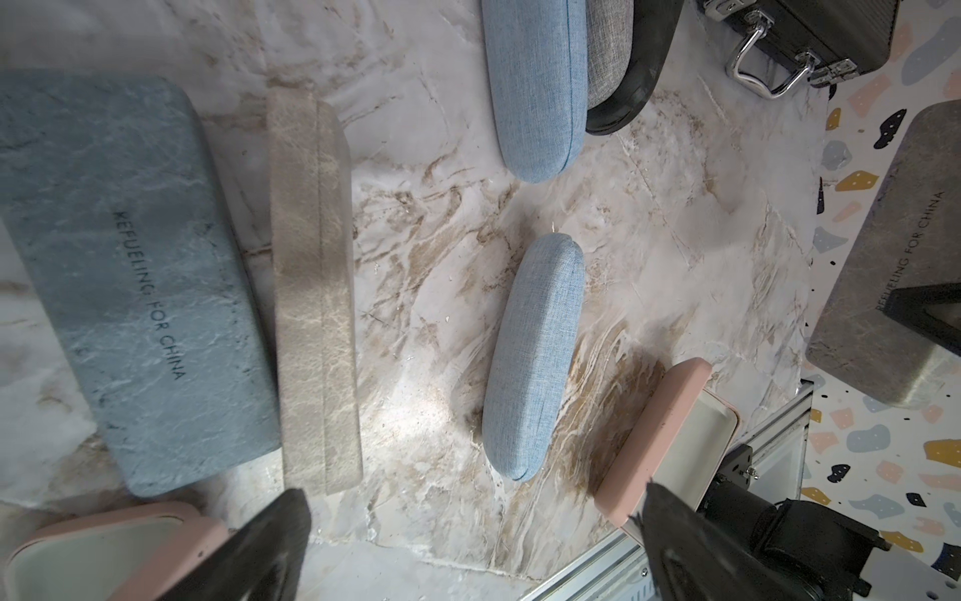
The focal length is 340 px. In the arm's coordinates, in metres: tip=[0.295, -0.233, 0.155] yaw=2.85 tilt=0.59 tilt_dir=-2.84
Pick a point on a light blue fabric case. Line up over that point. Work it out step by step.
Light blue fabric case: pixel (532, 353)
Going straight down, the gripper lands at: (368, 365)
Error right in the picture ~ 0.091 m
Error up in the picture ~ 0.007 m
Picture right, in the arm's axes = (cos(yaw), sin(yaw)) = (cos(2.85), sin(2.85)) = (-0.958, 0.287)
Picture up, in the arm's axes = (-sin(yaw), cos(yaw)) = (-0.287, -0.958)
Move = error right * picture right + error up * picture up = 0.091 * (-0.958, 0.287) + 0.007 * (-0.287, -0.958) = (-0.089, 0.019) m
Goal = tip + move = (0.295, -0.233) + (-0.089, 0.019) = (0.206, -0.214) m
Distance to move = sqrt((-0.089)**2 + 0.019**2) = 0.091 m
Lined up already (within 0.02 m)? 0.091 >= 0.02, so no
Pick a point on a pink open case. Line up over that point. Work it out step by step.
Pink open case: pixel (660, 432)
Going straight down, the gripper lands at: (368, 365)
Error right in the picture ~ 0.231 m
Error up in the picture ~ -0.077 m
Picture right, in the arm's axes = (cos(yaw), sin(yaw)) = (cos(2.85), sin(2.85)) = (-0.958, 0.287)
Picture up, in the arm's axes = (-sin(yaw), cos(yaw)) = (-0.287, -0.958)
Move = error right * picture right + error up * picture up = 0.231 * (-0.958, 0.287) + (-0.077) * (-0.287, -0.958) = (-0.199, 0.140) m
Goal = tip + move = (0.295, -0.233) + (-0.199, 0.140) = (0.096, -0.093) m
Distance to move = sqrt((-0.199)**2 + 0.140**2) = 0.243 m
Lined up already (within 0.02 m)? 0.243 >= 0.02, so no
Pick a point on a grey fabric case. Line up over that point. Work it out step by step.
Grey fabric case: pixel (608, 46)
Going straight down, the gripper lands at: (368, 365)
Error right in the picture ~ 0.131 m
Error up in the picture ~ 0.176 m
Picture right, in the arm's axes = (cos(yaw), sin(yaw)) = (cos(2.85), sin(2.85)) = (-0.958, 0.287)
Picture up, in the arm's axes = (-sin(yaw), cos(yaw)) = (-0.287, -0.958)
Move = error right * picture right + error up * picture up = 0.131 * (-0.958, 0.287) + 0.176 * (-0.287, -0.958) = (-0.176, -0.131) m
Goal = tip + move = (0.295, -0.233) + (-0.176, -0.131) = (0.119, -0.364) m
Distance to move = sqrt((-0.176)**2 + (-0.131)**2) = 0.219 m
Lined up already (within 0.02 m)? 0.219 >= 0.02, so no
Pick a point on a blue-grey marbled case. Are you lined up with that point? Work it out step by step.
Blue-grey marbled case: pixel (140, 292)
Going straight down, the gripper lands at: (368, 365)
Error right in the picture ~ -0.094 m
Error up in the picture ~ 0.052 m
Picture right, in the arm's axes = (cos(yaw), sin(yaw)) = (cos(2.85), sin(2.85)) = (-0.958, 0.287)
Picture up, in the arm's axes = (-sin(yaw), cos(yaw)) = (-0.287, -0.958)
Move = error right * picture right + error up * picture up = -0.094 * (-0.958, 0.287) + 0.052 * (-0.287, -0.958) = (0.075, -0.077) m
Goal = tip + move = (0.295, -0.233) + (0.075, -0.077) = (0.370, -0.310) m
Distance to move = sqrt(0.075**2 + (-0.077)**2) = 0.107 m
Lined up (within 0.02 m)? 0.107 >= 0.02, so no
